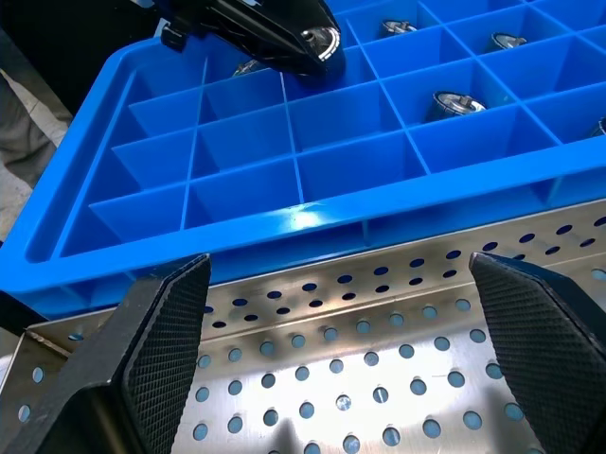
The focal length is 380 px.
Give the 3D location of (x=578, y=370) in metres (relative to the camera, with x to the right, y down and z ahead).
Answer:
(0.048, 0.024, 0.064)

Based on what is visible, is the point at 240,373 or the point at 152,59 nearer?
the point at 240,373

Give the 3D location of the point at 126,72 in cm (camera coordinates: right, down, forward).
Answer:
(-12.4, -11.4, 26.9)

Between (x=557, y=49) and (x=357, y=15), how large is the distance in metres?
0.13

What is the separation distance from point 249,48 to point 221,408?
0.17 metres

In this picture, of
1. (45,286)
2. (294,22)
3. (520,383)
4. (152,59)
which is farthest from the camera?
(152,59)

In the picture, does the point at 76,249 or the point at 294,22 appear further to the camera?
the point at 294,22

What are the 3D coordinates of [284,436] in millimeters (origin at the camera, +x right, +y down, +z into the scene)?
(-5, 82, 148)

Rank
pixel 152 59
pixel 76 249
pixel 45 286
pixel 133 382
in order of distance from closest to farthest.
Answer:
1. pixel 133 382
2. pixel 45 286
3. pixel 76 249
4. pixel 152 59

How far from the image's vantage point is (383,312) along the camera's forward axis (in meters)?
0.17

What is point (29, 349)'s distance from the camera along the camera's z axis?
0.15 meters

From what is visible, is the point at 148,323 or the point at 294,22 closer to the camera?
the point at 148,323

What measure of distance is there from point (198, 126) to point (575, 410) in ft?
0.67

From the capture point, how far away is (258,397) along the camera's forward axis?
0.16m

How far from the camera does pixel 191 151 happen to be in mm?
204

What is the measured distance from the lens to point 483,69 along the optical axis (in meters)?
0.19

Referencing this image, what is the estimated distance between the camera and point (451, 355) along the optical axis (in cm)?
15.3

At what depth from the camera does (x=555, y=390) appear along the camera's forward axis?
2.75 inches

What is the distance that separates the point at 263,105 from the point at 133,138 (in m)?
0.09

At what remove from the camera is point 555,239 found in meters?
0.15

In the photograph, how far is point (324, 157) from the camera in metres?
0.18

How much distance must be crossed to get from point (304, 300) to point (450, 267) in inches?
2.49

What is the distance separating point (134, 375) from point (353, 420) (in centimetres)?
11.0
